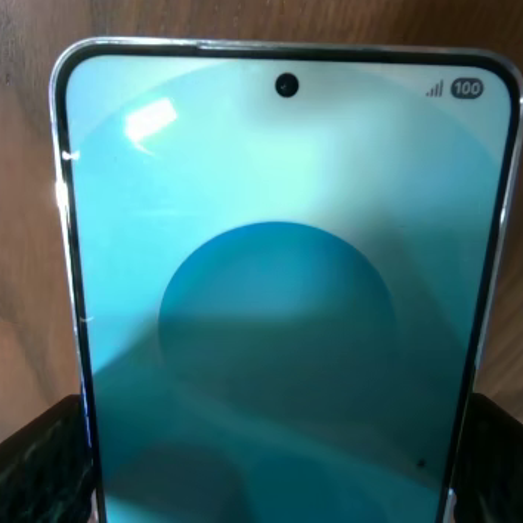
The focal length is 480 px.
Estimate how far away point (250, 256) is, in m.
0.079
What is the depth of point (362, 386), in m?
0.086
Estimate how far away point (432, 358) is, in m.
0.084
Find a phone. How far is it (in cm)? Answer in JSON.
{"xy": [285, 173], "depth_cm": 7.4}
